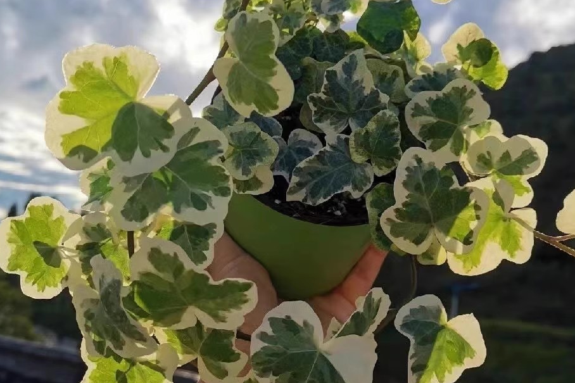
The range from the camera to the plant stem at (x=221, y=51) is 57.7 centimeters.
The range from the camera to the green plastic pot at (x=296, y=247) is 62.8 centimeters.
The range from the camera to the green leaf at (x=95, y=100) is 46.5 centimeters.
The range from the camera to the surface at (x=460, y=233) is 53.6 centimeters.
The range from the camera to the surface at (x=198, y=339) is 50.2 centimeters.
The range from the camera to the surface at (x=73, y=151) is 46.3 centimeters.
